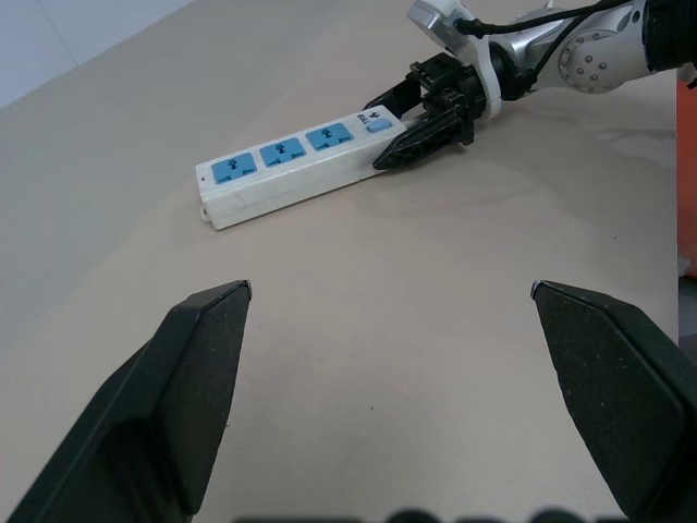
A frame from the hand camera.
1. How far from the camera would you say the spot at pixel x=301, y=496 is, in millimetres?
approximately 208 mm
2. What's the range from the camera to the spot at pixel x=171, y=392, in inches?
approximately 2.4 in
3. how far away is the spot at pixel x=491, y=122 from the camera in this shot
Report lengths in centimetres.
approximately 40.0 cm
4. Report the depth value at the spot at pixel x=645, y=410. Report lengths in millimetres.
approximately 64 mm
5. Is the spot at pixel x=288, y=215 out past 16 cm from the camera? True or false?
true
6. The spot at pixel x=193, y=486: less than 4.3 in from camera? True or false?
true
